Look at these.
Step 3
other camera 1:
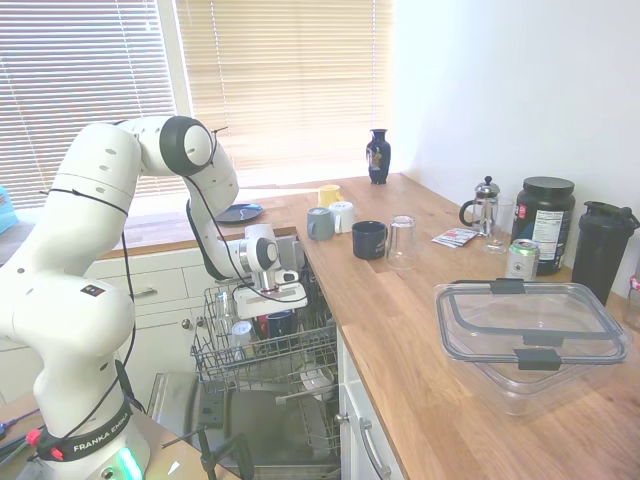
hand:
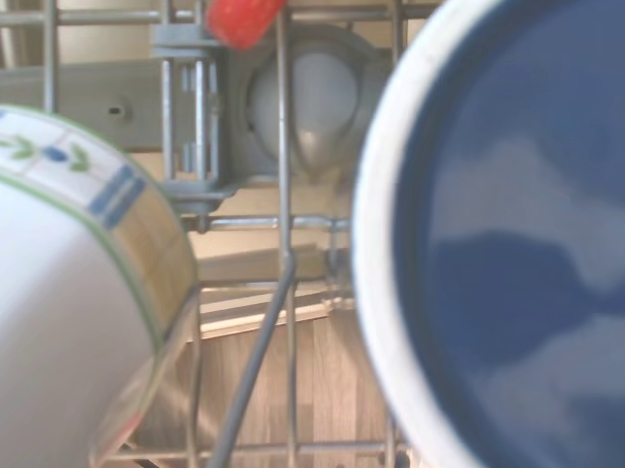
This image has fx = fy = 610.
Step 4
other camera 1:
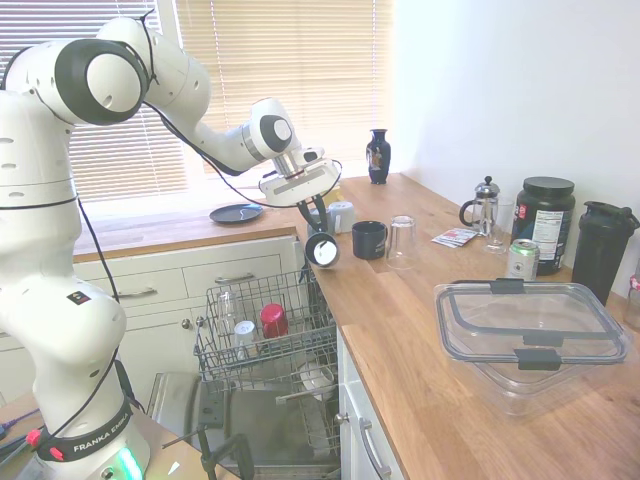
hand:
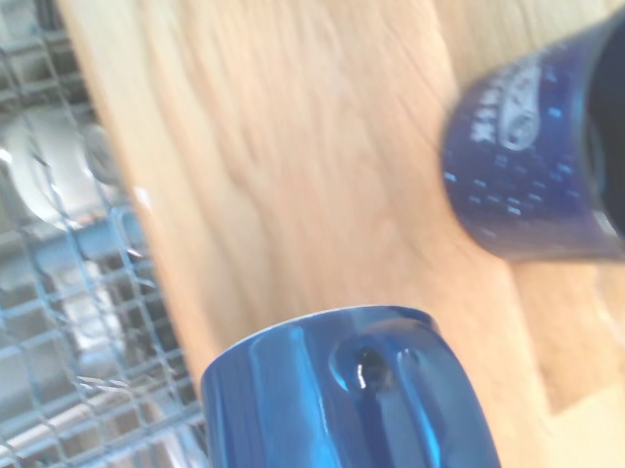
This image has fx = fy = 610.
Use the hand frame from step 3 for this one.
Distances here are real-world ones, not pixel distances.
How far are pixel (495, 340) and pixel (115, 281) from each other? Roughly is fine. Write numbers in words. three inches
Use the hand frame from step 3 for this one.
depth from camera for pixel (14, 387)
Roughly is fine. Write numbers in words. three inches
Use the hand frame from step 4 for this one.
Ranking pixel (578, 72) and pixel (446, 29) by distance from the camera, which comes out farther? pixel (446, 29)
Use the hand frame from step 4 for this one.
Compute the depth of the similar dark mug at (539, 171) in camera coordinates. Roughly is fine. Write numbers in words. nine inches
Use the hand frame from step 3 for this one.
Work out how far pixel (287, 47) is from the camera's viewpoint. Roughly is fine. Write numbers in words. seven inches
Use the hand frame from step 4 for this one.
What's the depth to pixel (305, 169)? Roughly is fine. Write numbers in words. ten inches
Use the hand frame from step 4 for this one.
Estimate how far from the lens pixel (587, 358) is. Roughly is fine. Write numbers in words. twelve inches
